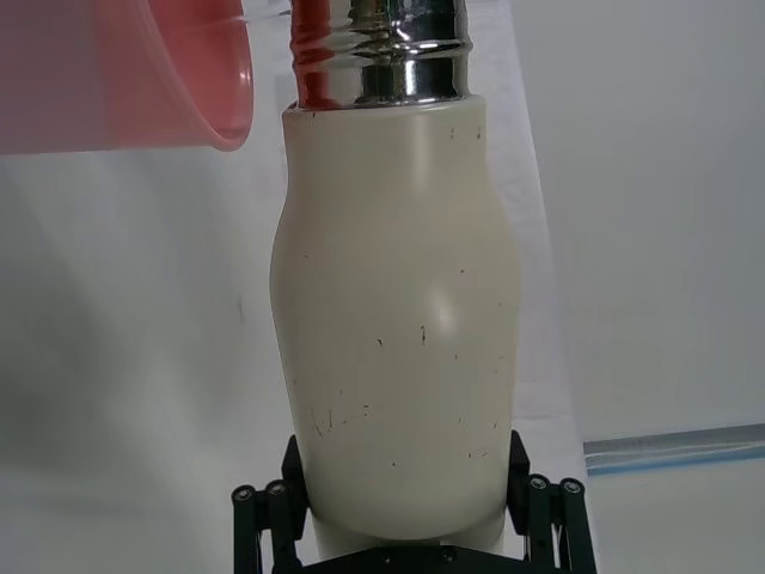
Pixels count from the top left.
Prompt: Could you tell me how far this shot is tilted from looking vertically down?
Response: 87 degrees.

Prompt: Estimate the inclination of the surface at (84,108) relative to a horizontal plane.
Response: 81 degrees.

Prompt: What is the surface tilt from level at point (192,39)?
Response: 81 degrees.

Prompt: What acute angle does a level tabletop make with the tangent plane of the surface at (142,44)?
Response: 84 degrees.

